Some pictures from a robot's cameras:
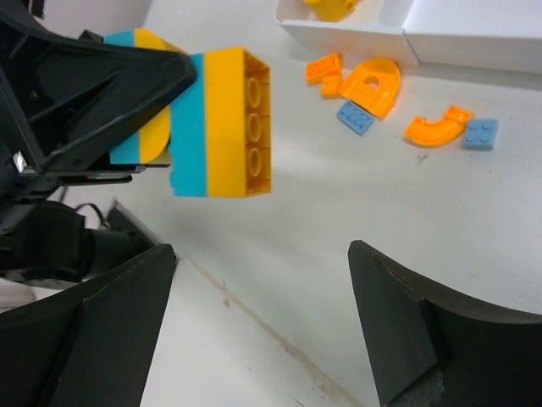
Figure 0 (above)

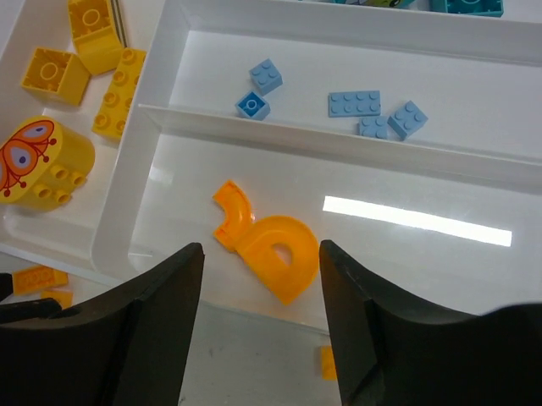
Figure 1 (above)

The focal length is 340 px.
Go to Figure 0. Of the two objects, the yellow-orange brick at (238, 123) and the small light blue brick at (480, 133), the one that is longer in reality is the yellow-orange brick.
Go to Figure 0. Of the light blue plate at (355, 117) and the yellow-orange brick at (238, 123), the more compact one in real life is the light blue plate.
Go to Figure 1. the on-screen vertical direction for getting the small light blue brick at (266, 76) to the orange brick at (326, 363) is down
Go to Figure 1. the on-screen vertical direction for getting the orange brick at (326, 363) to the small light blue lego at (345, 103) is up
